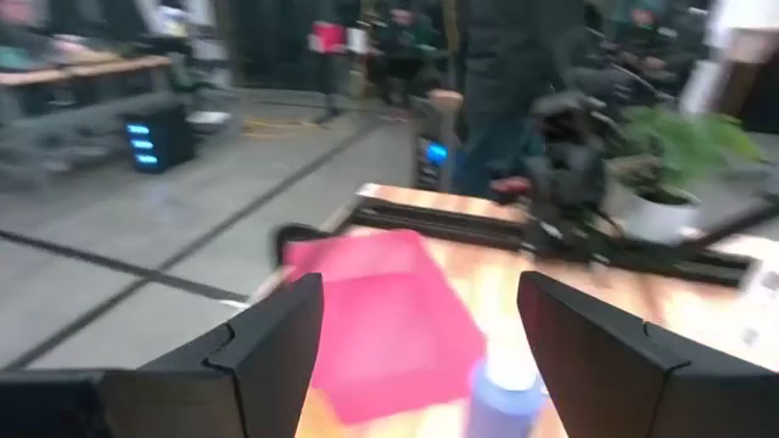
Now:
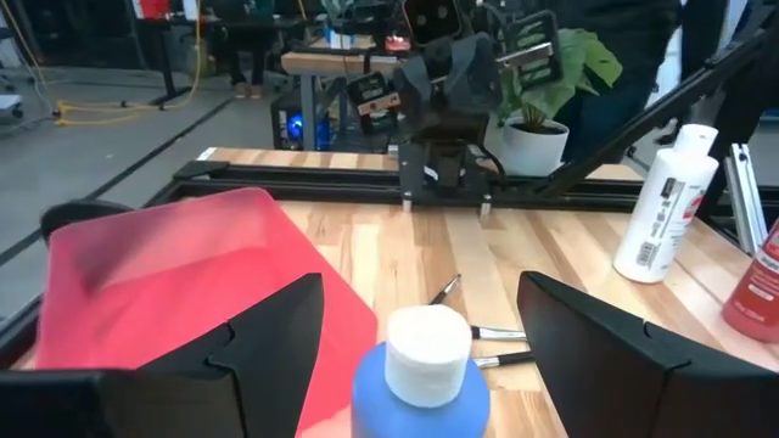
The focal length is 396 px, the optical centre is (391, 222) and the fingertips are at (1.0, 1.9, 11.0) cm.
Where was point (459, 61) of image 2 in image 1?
[575, 162]
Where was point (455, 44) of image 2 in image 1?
[574, 149]
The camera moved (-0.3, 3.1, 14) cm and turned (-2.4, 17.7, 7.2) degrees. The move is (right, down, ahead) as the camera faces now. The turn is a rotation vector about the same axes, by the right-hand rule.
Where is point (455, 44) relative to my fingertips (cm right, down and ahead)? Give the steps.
In image 1: (574, 149)
Lens distortion: small
Corrected for the turn = (574, 149) rotated by (2.4, -17.7, -7.2) degrees = (431, 125)
Shift in y = 125 − 44 = 81 px
Pixels from centre = 125 − 222 = -97 px
Depth = (focal length × move down − pixels from centre × move ahead) / shift = (396 × 3.1 − (-97) × 14) / 81 = (1227.6 − (-1358)) / 81 = 2585.6 / 81 = 31.9 cm
Right of the camera = (x − centre x) × depth / focal length = (455 − 391) × 31.9 / 396 = 5.2 cm
Down from the camera = (y − centre y) × depth / focal length = (44 − 222) × 31.9 / 396 = -14.3 cm
From the fingertips = (right, down, depth) − fingertips = (5.2, -14.3, 31.9) − (1.0, 1.9, 11.0) = (4.2, -16.2, 20.9) cm
Would the fingertips close on that exact spot? no
